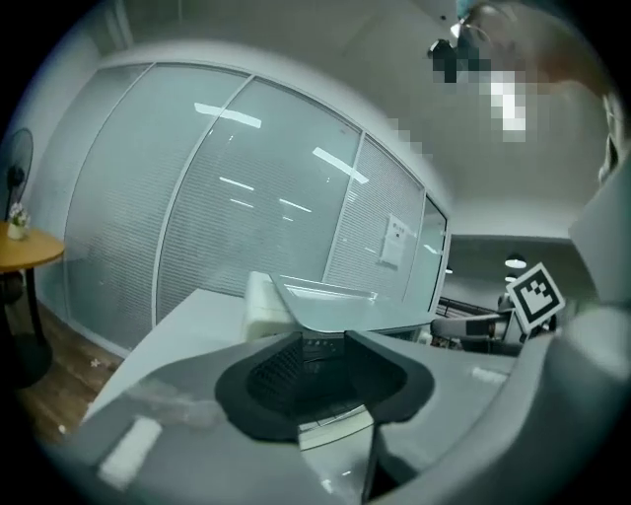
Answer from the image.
From where the camera sits, does pixel column 329, row 120 lie nearer than pixel column 204, row 191? Yes or no? no
Find the depth of pixel column 369, row 231. (in m) No need to be exact. 1.2 meters
If I drew a straight line from pixel column 204, row 191 to pixel column 404, row 194, how long would it be? (in m) No need to be exact. 1.7 meters
I need the actual distance from pixel column 369, row 231 to pixel column 447, row 206, not the on-screen one. (in m) No need to be exact. 1.8 meters
How far away does pixel column 404, row 194 sit from the point where this was shot? (in m) No need to be exact. 1.4 meters
From where this photo was taken, how far away is pixel column 447, row 206? (in m) No need to be exact. 1.9 meters
Need depth of pixel column 375, row 285 from the camera. (in m) No need to be exact. 1.3 meters
